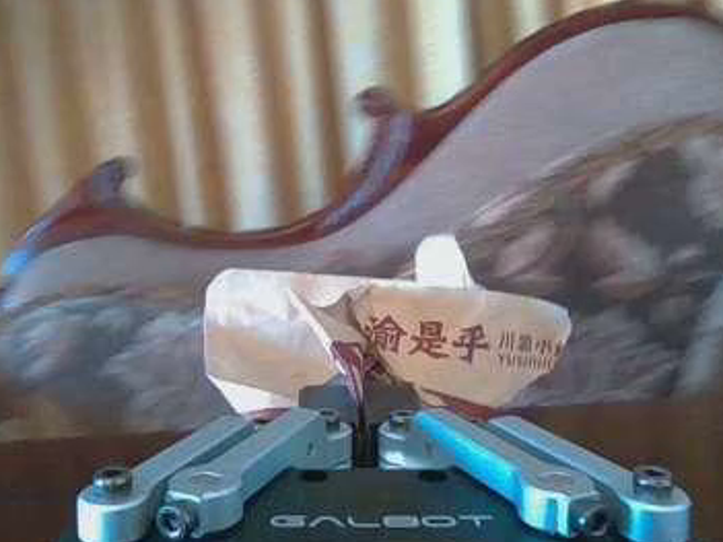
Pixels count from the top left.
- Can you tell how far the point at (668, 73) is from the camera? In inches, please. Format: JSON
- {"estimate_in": 59.6}
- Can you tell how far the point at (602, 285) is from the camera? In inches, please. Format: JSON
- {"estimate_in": 53.4}
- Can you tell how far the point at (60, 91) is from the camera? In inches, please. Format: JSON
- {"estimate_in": 85.1}
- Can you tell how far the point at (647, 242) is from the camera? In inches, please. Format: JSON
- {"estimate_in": 52.9}
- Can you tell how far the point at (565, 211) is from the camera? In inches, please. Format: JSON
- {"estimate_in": 53.9}
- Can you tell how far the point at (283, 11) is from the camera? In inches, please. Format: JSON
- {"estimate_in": 81.6}
